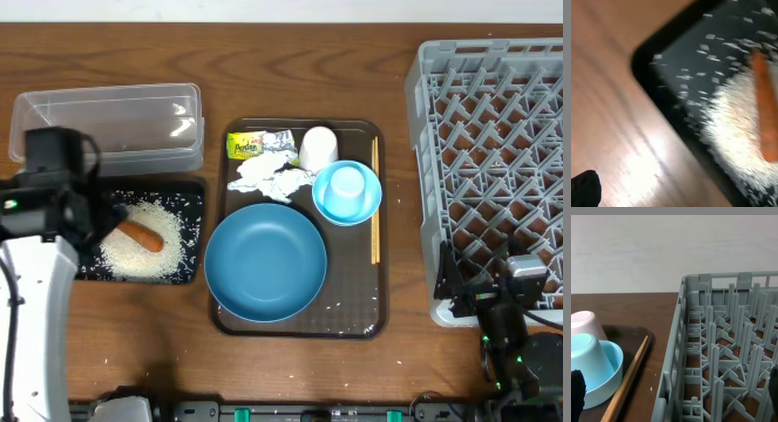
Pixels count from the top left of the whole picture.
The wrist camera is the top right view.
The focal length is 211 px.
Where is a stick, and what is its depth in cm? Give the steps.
Position in the image: (767, 112)
Endpoints: (761, 53), (774, 162)
Size in the image = √((774 − 761)² + (162 − 53)²) = 110 px
True size ≈ 12.4 cm
Depth = focal length × true size / size in the image = 211 × 12.4 / 110 = 23.8 cm
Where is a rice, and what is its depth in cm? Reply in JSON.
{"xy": [747, 141], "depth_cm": 25.8}
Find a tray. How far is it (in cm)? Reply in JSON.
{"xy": [675, 61], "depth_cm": 26.3}
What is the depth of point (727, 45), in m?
0.26
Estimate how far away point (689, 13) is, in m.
0.24
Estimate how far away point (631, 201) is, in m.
0.28
